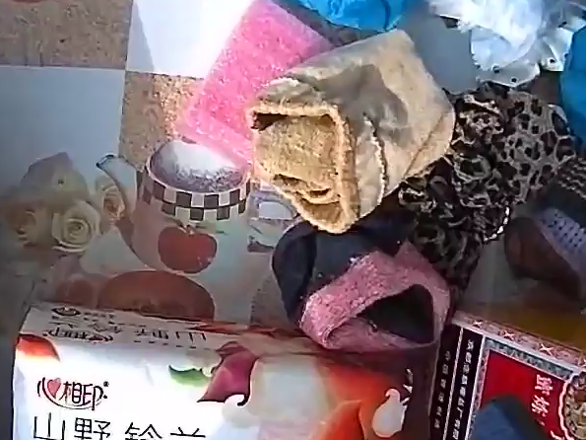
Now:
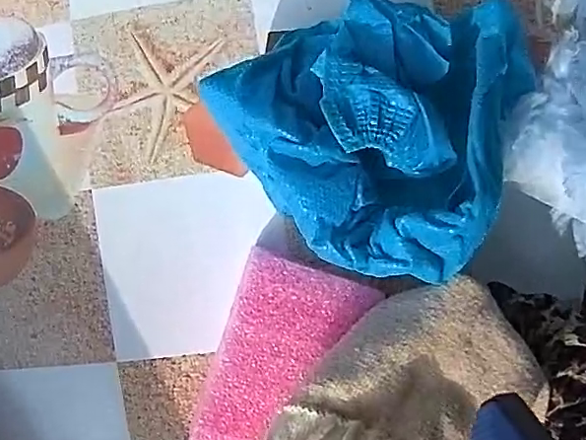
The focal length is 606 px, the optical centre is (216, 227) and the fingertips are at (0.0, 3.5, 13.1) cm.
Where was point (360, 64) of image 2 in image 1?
out of view
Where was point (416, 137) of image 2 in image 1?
out of view
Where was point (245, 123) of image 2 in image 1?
out of view
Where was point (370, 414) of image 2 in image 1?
[334, 91]
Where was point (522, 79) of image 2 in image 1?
out of view
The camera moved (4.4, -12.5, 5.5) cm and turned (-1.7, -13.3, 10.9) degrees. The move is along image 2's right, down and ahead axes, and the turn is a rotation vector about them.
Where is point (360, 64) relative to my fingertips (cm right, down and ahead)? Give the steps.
In image 1: out of view, so can't triangulate
Depth by eye ≈ 15.7 cm
Right of the camera ≈ 3.9 cm
Down from the camera ≈ -4.4 cm
Offset = (right, down, depth) − fingertips = (3.9, -4.4, 15.7) − (0.0, 3.5, 13.1) = (3.9, -7.9, 2.6) cm
Between the fingers? no
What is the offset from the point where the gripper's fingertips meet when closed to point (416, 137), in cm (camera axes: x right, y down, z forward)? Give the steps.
In image 1: out of view, so can't triangulate
Depth by eye ≈ 15.5 cm
Right of the camera ≈ 5.3 cm
Down from the camera ≈ -2.4 cm
Offset = (right, down, depth) − fingertips = (5.3, -2.4, 15.5) − (0.0, 3.5, 13.1) = (5.3, -5.9, 2.4) cm
Between the fingers? no
